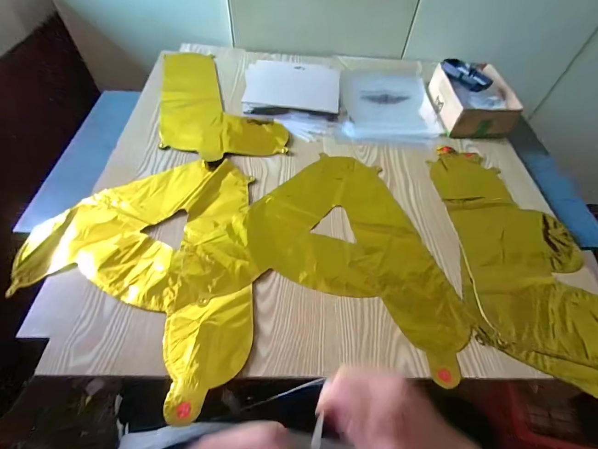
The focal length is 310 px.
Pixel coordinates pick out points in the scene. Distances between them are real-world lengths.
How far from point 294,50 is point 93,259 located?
742mm

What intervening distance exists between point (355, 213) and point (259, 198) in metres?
0.17

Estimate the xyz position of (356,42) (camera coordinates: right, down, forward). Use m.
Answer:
(0.161, -0.509, 0.873)

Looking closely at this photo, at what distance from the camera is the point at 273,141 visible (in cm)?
62.6

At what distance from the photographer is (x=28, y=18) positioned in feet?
3.50

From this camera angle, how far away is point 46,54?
0.92m

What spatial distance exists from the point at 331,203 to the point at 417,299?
20.6cm

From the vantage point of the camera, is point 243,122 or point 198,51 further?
point 198,51

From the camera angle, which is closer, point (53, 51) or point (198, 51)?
point (198, 51)

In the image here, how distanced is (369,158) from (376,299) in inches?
11.78

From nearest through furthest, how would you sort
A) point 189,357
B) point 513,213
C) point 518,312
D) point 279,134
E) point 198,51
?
point 189,357
point 518,312
point 513,213
point 279,134
point 198,51

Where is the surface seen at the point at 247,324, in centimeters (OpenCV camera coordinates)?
(-6.7, 13.0, 40.6)

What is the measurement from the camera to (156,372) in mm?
374

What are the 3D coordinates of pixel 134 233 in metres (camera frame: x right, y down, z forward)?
(-0.252, 0.013, 0.477)

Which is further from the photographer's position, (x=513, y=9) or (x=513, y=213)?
(x=513, y=9)

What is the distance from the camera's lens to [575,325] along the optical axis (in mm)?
422

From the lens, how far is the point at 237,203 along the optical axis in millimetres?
527

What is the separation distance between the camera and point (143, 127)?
2.090 feet

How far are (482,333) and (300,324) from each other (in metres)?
0.25

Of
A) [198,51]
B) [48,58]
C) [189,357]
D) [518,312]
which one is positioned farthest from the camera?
[48,58]

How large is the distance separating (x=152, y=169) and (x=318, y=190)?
0.30 m

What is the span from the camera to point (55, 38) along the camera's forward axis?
931mm

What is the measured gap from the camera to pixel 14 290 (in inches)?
17.58
